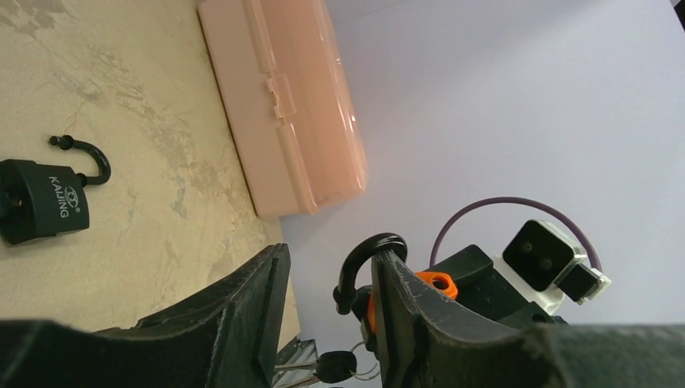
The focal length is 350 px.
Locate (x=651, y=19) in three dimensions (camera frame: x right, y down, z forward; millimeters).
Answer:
(644, -376, 730)

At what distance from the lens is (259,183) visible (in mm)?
634

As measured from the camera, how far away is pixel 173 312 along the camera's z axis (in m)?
0.078

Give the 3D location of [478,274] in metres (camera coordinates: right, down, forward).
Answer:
(0.092, 0.054, 0.242)

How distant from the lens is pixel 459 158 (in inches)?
30.50

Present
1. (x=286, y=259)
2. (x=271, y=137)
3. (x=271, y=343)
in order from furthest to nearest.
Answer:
(x=271, y=137)
(x=286, y=259)
(x=271, y=343)

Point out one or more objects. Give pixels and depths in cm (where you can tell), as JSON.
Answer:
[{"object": "black shackle", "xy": [343, 279]}, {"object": "key", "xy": [329, 369], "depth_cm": 20.6}, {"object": "black padlock", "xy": [40, 206], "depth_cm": 23.5}]

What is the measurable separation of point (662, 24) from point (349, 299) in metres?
0.958

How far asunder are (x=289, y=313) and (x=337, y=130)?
1.262ft

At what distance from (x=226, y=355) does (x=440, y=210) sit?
737 millimetres

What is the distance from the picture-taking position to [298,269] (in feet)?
2.667

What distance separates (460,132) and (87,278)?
28.10 inches

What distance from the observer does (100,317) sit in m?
0.292

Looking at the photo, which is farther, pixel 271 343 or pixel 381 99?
pixel 381 99

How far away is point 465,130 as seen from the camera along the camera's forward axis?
2.552 ft

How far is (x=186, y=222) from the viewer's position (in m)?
0.440

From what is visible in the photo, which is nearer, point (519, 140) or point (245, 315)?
point (245, 315)

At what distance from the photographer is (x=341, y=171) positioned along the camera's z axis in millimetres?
614
